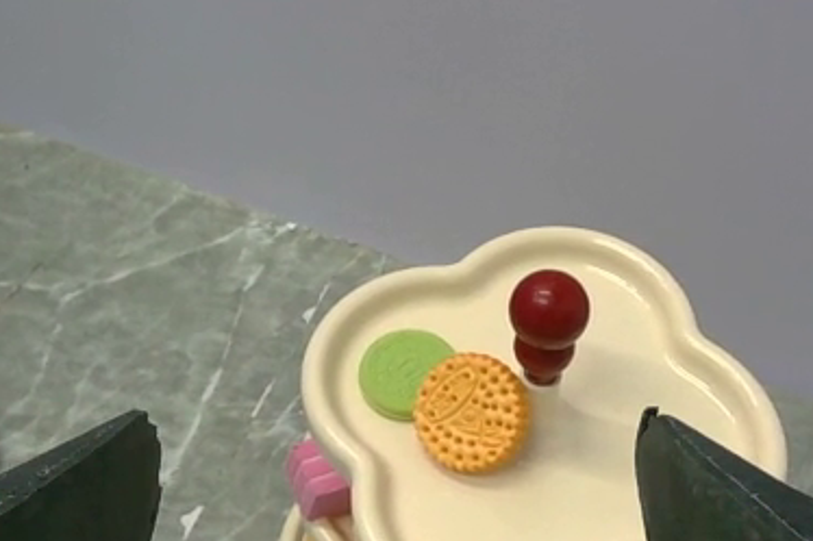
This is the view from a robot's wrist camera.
- the orange biscuit at <470, 418> left/right from fingers: 2 centimeters to the right
- forward gap from the fingertips along the gripper's axis to the green biscuit at <403, 355>: 15 centimeters
- viewer distance to the orange biscuit at <470, 418>: 34 centimeters
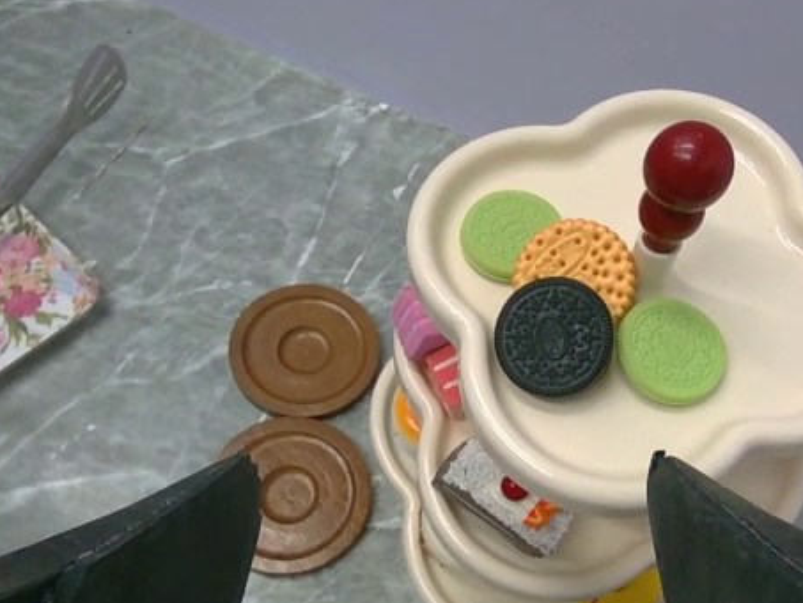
- the orange biscuit at <584, 250> left/right from fingers: 5 centimeters to the right
- forward gap from the fingertips along the gripper's axis to the brown saucer at <305, 352>: 27 centimeters
- viewer distance to the orange biscuit at <584, 250>: 27 centimeters
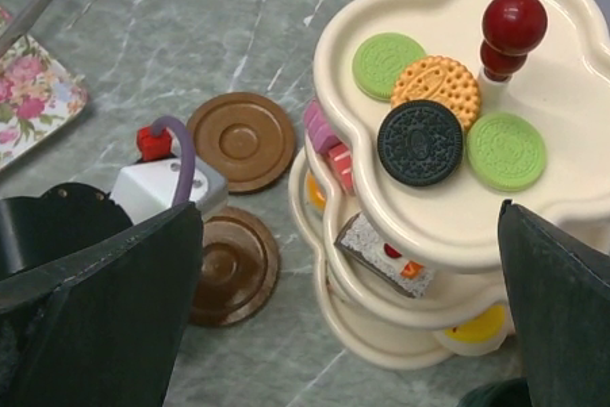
- the orange biscuit at <437, 77> left/right from fingers: 4 centimeters to the right
- forward gap from the fingertips along the gripper's axis to the brown saucer at <242, 131>: 27 centimeters
- viewer distance to the green biscuit at <383, 56>: 31 centimeters
